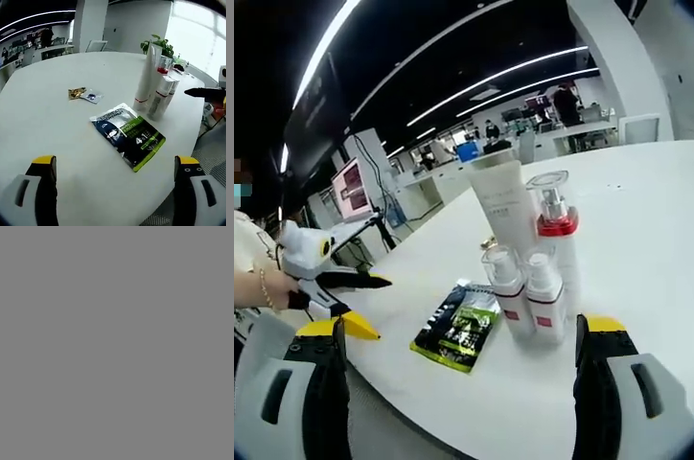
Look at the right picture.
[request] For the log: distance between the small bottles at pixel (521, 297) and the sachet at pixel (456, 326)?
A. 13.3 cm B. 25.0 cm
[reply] A
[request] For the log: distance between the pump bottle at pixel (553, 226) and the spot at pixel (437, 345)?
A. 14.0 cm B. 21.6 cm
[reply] B
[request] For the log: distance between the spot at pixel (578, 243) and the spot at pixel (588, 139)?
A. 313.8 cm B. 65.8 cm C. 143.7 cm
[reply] A
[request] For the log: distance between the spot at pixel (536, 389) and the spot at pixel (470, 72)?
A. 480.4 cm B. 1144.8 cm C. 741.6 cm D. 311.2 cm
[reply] A
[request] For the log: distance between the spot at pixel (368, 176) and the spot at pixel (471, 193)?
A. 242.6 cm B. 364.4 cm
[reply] B
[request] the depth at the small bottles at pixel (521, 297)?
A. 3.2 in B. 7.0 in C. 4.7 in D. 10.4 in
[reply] B
